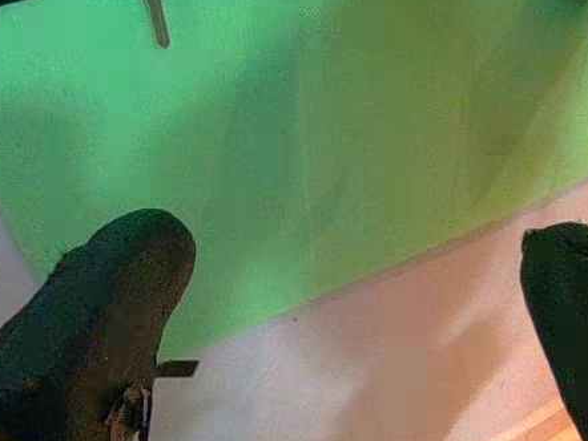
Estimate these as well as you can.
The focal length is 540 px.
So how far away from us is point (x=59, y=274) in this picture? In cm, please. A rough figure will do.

8 cm.

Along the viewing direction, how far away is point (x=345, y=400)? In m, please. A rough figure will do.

0.53 m.

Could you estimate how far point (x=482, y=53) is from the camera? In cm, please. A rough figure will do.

34 cm.

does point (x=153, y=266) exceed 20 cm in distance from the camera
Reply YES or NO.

NO.

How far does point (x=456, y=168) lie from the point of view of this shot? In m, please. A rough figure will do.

0.40 m.

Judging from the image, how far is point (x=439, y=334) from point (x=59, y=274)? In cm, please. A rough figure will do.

51 cm.

